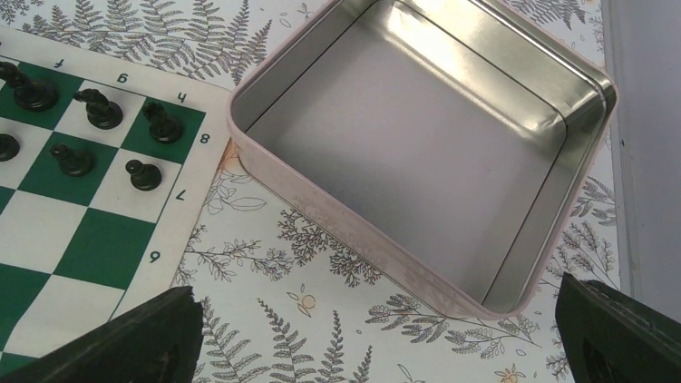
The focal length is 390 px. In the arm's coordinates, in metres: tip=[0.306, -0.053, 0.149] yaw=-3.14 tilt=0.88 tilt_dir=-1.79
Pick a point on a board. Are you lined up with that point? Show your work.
Board: pixel (91, 233)
Going straight down, the gripper lands at: (329, 322)
Error right in the image ≈ -0.132 m
Error up in the image ≈ 0.043 m
Image right, in the arm's axes = (cos(yaw), sin(yaw)) = (cos(-3.14), sin(-3.14)) = (-1.000, -0.002)
Image up, in the arm's axes = (-sin(yaw), cos(yaw)) = (0.002, -1.000)
Move = error right · image right + error up · image up = -0.132 · (-1.000, -0.002) + 0.043 · (0.002, -1.000) = (0.132, -0.043) m
New position = tip + move = (0.306, -0.053) + (0.132, -0.043) = (0.438, -0.096) m
Length of the move = √(0.132² + (-0.043)²) = 0.139 m
Lined up (within 0.02 m)? 0.139 ≥ 0.02, so no
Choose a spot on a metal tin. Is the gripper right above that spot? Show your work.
Metal tin: pixel (419, 115)
Going straight down, the gripper lands at: (329, 322)
Error right in the image ≈ 0.056 m
Error up in the image ≈ 0.140 m
Image right, in the arm's axes = (cos(yaw), sin(yaw)) = (cos(-3.14), sin(-3.14)) = (-1.000, -0.002)
Image up, in the arm's axes = (-sin(yaw), cos(yaw)) = (0.002, -1.000)
Move = error right · image right + error up · image up = 0.056 · (-1.000, -0.002) + 0.140 · (0.002, -1.000) = (-0.056, -0.140) m
New position = tip + move = (0.306, -0.053) + (-0.056, -0.140) = (0.250, -0.193) m
Length of the move = √((-0.056)² + (-0.140)²) = 0.151 m
Lined up (within 0.02 m)? 0.151 ≥ 0.02, so no
